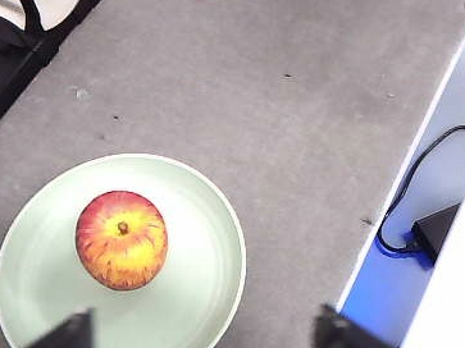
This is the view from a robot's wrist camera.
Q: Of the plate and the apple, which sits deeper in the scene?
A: The plate.
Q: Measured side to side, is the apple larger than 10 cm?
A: Nope.
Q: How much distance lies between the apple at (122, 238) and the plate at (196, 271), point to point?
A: Around 8.7 cm.
